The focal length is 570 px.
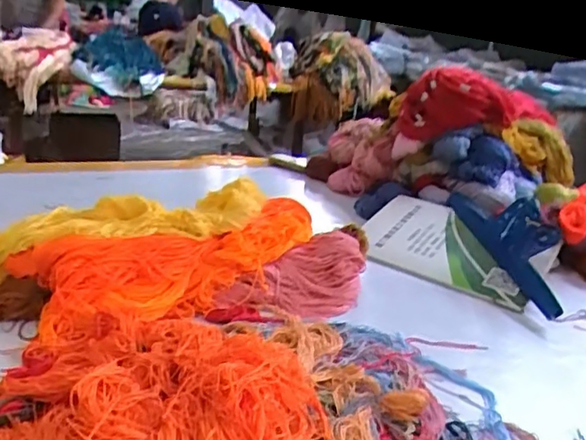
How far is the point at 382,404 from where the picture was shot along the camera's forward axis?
536 millimetres

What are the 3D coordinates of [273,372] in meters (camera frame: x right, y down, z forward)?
(-0.016, 0.129, 0.479)

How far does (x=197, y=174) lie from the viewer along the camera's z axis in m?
1.452

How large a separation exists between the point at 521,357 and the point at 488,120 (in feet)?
1.945

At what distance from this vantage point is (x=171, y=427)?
1.385 ft

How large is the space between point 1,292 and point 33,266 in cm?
4.6

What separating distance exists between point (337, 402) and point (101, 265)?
12.75 inches

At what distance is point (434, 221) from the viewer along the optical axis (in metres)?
1.045

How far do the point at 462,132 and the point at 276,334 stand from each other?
715 mm

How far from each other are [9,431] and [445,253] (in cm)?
71.2

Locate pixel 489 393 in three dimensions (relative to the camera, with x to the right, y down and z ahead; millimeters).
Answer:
(216, 190, 622)

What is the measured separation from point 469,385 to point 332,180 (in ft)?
2.528

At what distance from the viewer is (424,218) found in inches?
41.74

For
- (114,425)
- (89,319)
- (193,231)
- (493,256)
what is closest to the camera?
(114,425)

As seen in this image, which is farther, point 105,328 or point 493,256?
point 493,256

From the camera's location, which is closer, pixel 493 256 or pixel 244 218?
pixel 244 218

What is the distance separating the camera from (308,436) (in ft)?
1.516

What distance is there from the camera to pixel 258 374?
1.496ft

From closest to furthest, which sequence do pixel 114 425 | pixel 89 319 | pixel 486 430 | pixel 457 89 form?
1. pixel 114 425
2. pixel 486 430
3. pixel 89 319
4. pixel 457 89

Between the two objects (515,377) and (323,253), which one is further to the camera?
(323,253)

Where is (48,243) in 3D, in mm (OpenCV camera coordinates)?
(-291, 29, 678)

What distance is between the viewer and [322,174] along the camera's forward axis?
1.428 m

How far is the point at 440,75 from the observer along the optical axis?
117.2cm
